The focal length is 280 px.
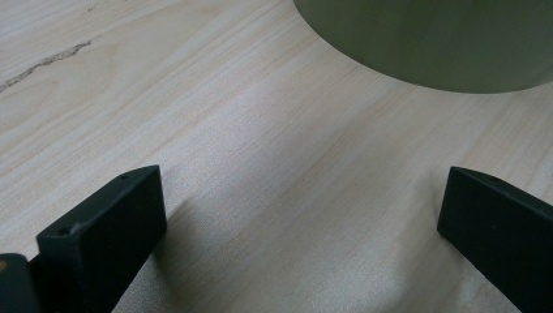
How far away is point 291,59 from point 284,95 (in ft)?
0.071

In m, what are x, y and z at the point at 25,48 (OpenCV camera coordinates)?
(-0.121, -0.052, 0.135)

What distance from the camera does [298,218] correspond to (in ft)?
0.325

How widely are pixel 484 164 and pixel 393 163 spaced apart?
1.39 inches

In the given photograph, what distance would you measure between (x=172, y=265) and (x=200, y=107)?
6.3cm

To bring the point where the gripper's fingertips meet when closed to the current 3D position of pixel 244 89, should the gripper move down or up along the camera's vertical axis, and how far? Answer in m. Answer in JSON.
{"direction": "up", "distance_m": 0.037}

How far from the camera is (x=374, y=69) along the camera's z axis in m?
0.129

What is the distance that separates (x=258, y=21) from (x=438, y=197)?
11.6 centimetres

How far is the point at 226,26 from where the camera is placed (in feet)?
0.466

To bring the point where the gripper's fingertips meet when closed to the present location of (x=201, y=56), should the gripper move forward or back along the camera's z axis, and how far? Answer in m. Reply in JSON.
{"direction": "forward", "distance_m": 0.020}

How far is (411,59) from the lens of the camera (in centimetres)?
11.4

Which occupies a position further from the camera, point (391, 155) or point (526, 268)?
point (391, 155)

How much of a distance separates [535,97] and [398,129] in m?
0.065

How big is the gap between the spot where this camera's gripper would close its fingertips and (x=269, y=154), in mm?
15

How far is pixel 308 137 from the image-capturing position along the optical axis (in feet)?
0.373

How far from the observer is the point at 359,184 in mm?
105

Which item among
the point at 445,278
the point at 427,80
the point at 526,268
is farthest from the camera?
the point at 427,80

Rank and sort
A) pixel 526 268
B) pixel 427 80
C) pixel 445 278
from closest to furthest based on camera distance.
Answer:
pixel 526 268
pixel 445 278
pixel 427 80

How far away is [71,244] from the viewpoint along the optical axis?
0.051 meters

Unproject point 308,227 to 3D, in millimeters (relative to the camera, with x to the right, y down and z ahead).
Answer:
(11, 24, 98)

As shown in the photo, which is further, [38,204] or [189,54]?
[189,54]

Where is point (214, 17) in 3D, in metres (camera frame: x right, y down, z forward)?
(-0.032, -0.072, 0.145)

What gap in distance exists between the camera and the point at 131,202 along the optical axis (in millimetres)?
67

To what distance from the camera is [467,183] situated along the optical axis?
0.250 ft

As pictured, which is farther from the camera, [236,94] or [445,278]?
[236,94]

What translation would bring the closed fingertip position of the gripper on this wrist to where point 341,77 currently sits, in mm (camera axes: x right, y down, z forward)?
(19, -43, 14)

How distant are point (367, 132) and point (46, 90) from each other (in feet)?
0.459
